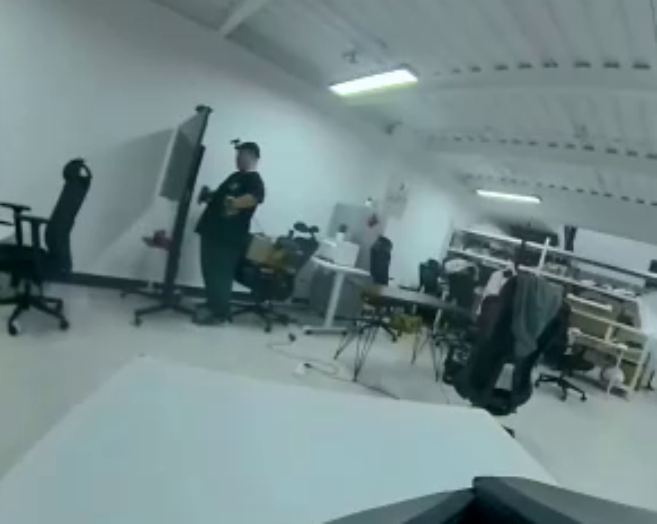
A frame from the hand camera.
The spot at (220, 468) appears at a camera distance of forty-two centimetres.
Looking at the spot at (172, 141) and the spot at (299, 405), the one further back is the spot at (172, 141).
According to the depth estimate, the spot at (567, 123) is two hundred sixty-eight centimetres from the camera.
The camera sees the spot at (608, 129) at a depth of two hundred thirty-eight centimetres.
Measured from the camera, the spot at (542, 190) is four hundred sixteen centimetres away.
